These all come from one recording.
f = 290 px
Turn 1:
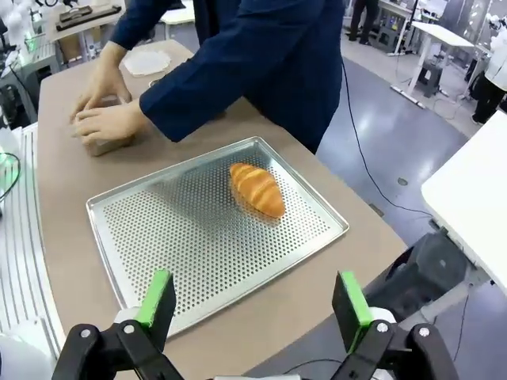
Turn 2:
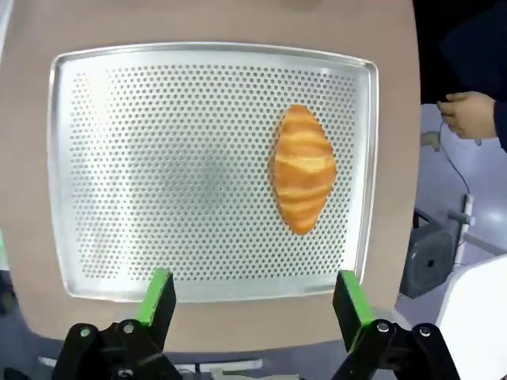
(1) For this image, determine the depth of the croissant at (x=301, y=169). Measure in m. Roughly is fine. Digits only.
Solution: 0.29
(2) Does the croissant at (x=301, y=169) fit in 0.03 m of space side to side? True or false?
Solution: False
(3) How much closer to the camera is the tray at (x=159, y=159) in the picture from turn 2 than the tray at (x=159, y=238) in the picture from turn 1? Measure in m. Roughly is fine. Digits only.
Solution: 0.16
